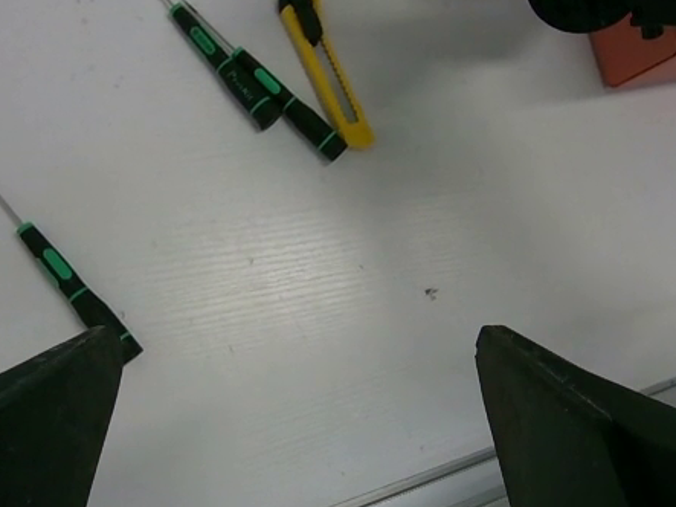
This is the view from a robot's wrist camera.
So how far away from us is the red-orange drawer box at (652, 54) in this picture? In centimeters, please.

46.4 cm

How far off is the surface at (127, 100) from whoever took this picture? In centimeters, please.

36.7 cm

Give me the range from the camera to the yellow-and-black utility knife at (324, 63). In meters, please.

0.421 m

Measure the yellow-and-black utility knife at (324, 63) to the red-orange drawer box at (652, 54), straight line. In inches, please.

10.0 in

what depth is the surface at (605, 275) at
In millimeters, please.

482 mm

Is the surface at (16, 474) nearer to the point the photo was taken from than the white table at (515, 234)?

yes

